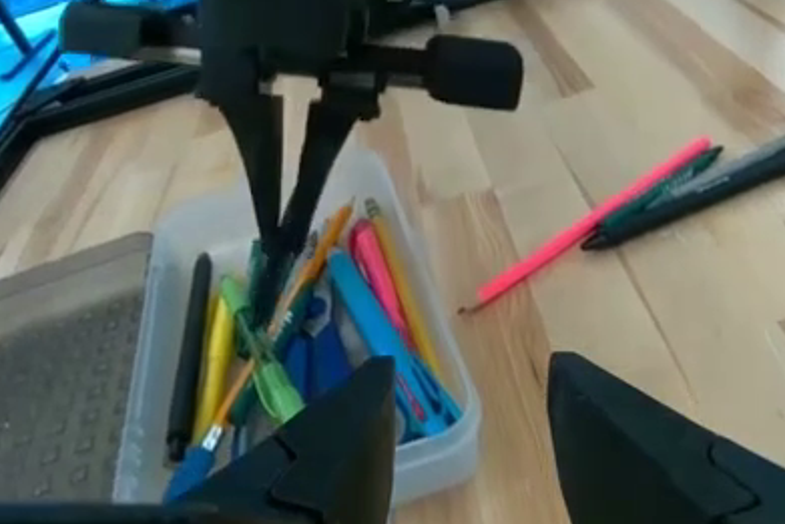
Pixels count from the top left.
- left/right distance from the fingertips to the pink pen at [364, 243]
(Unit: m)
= left 0.038
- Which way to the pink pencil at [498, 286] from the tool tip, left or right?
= right
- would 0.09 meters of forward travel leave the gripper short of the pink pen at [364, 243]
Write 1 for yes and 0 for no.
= 1
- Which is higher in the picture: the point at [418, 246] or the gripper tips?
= the point at [418, 246]
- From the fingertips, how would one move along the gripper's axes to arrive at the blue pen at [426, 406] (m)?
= left 0.007, down 0.078, forward 0.122
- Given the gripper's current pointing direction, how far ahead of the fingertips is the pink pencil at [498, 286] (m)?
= 0.193
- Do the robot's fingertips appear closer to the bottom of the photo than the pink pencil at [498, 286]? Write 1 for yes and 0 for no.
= 1
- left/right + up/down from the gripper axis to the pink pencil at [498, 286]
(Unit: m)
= right 0.028, down 0.056
